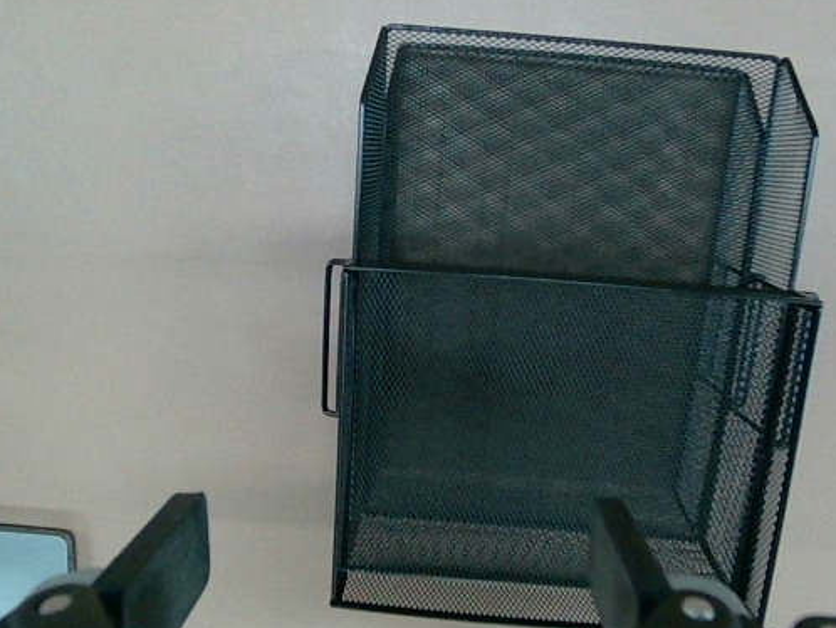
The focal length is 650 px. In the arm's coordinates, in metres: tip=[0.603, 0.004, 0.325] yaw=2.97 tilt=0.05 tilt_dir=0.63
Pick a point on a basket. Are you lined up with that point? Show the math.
Basket: at (561, 324)
Spot straight below the gripper: (442, 290)
Offset right in the picture ≈ 0.089 m
Offset up in the picture ≈ -0.026 m
Picture right, in the arm's axes = (cos(yaw), sin(yaw)) = (cos(2.97), sin(2.97)) = (-0.985, 0.171)
Picture up, in the arm's axes = (-sin(yaw), cos(yaw)) = (-0.171, -0.985)
Move = offset right * picture right + offset up * picture up = 0.089 * (-0.985, 0.171) + (-0.026) * (-0.171, -0.985) = (-0.083, 0.041) m
Target = tip + move = (0.603, 0.004) + (-0.083, 0.041) = (0.520, 0.045) m
Length of the move = sqrt((-0.083)^2 + 0.041^2) = 0.093 m
Lined up (within 0.02 m)? 0.093 >= 0.02, so no
